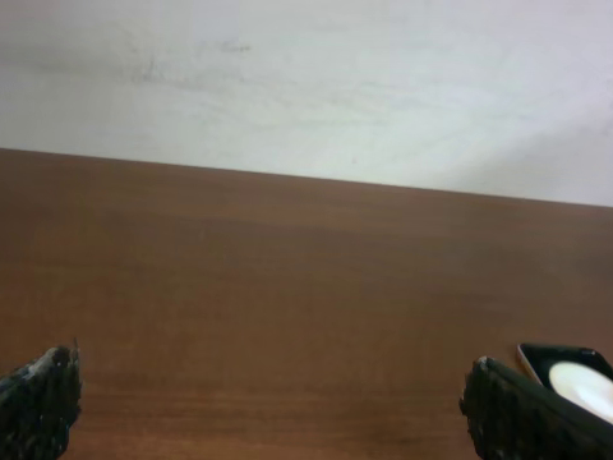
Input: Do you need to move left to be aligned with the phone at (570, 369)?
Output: No.
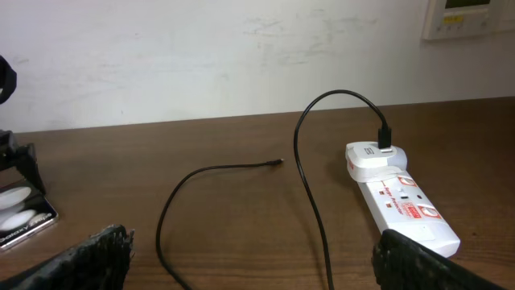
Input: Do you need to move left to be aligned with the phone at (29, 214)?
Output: Yes.
